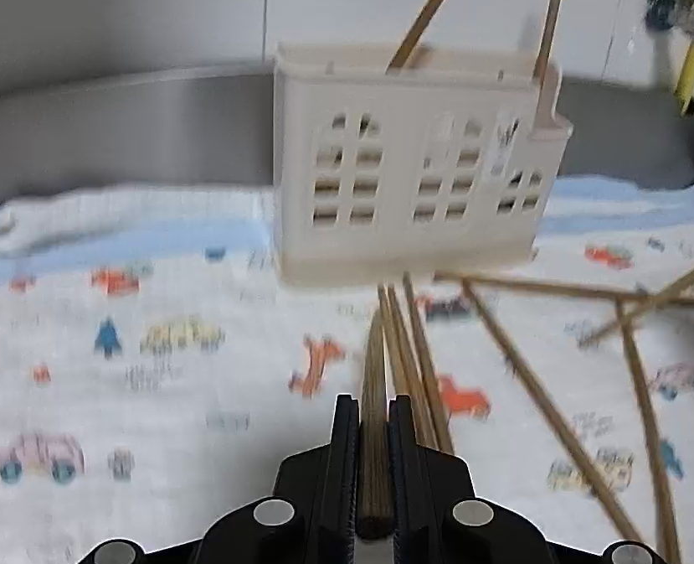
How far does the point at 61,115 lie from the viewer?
318 mm

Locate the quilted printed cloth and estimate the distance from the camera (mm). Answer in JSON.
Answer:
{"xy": [52, 392], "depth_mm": 246}

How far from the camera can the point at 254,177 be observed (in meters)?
0.392

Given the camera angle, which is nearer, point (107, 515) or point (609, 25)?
point (107, 515)

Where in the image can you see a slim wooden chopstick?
(374, 451)

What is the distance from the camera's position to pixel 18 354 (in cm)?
26.3

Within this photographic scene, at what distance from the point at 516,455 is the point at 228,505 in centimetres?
14.2

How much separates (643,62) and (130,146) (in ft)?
1.629

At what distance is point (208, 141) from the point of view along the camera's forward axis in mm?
364

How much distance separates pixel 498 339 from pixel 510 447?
0.077 metres

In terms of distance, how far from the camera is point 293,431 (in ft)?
0.805

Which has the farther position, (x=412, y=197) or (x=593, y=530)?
(x=412, y=197)

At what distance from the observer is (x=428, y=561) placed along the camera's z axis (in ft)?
0.219

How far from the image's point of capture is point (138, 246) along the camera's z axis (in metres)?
0.350

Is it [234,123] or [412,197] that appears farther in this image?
[234,123]

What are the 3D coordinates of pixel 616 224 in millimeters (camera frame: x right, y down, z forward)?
(251, -54, 434)

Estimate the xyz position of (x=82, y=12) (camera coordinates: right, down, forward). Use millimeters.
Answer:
(-195, -195, 303)

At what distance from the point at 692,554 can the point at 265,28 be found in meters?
0.433

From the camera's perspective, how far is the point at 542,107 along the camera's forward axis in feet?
1.091
